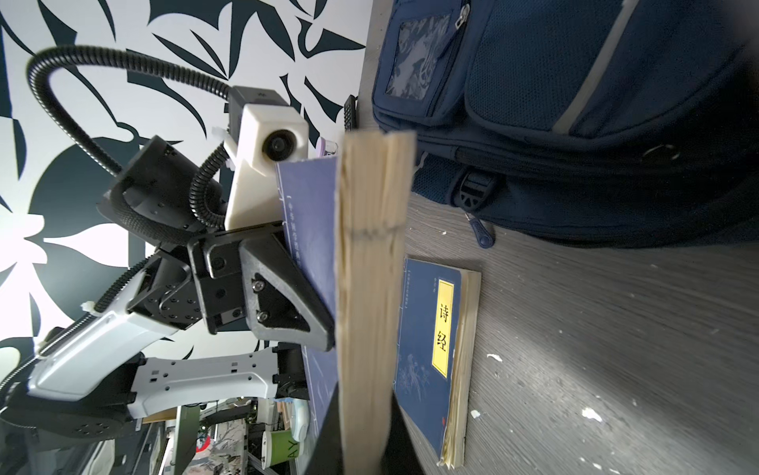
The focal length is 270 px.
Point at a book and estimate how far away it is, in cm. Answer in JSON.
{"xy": [441, 289], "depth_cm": 29.7}
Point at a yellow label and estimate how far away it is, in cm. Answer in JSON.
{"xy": [441, 348], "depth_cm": 28.8}
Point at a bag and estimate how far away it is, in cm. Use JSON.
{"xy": [581, 114], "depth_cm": 14.1}
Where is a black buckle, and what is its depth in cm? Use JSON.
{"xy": [478, 183], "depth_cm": 23.5}
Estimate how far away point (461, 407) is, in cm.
26.6
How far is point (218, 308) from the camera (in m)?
0.17
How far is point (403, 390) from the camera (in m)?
0.35
